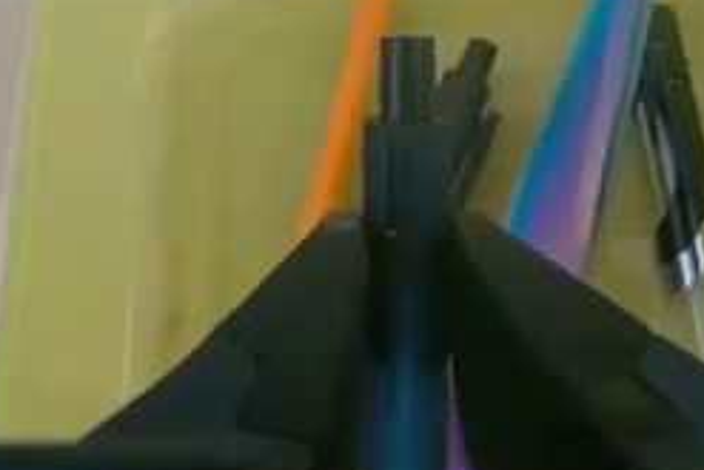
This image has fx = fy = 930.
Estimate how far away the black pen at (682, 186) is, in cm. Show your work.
Real size ≈ 5.3 cm
Edge pixels: (657, 7), (696, 286)
Size in pixels = √((696 − 657)² + (286 − 7)²) = 282 px
Distance from the camera = focal length × real size ÷ size in pixels = 930 × 5.3 ÷ 282 = 17.5 cm
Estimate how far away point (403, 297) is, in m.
0.095
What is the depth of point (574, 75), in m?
0.167
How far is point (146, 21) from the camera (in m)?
0.215
